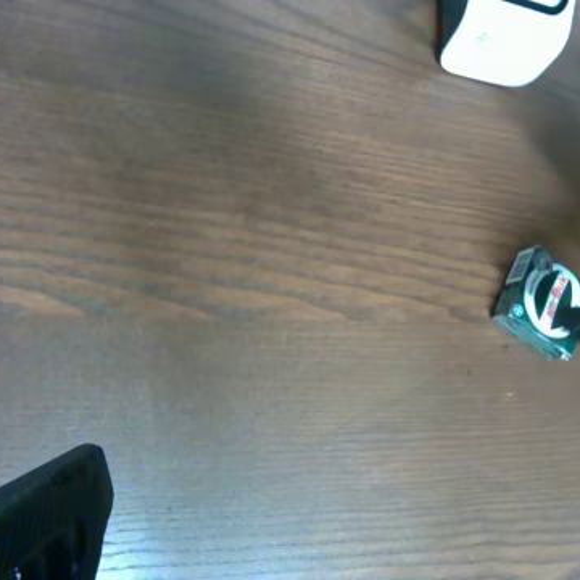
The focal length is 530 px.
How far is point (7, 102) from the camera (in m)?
0.31
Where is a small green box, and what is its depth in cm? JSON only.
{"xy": [546, 287], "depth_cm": 38.6}
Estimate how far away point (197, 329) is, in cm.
32.2
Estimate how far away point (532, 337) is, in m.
0.39
